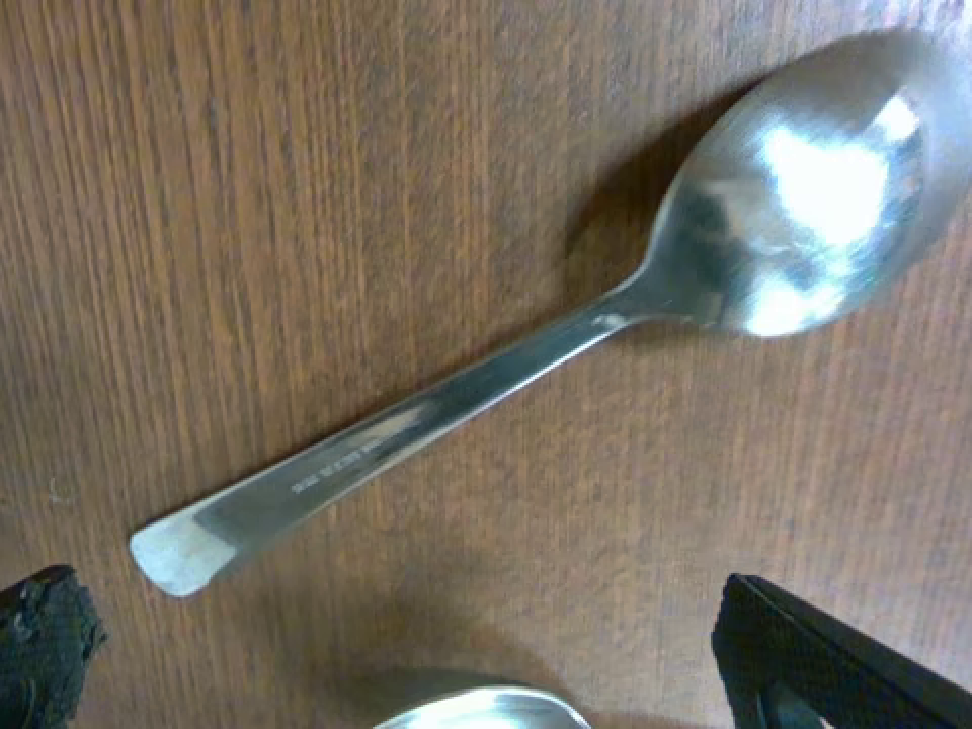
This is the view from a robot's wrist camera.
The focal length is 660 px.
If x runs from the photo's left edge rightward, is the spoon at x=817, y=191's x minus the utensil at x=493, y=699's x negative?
No
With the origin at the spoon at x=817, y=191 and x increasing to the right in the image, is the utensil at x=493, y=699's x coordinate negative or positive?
Negative
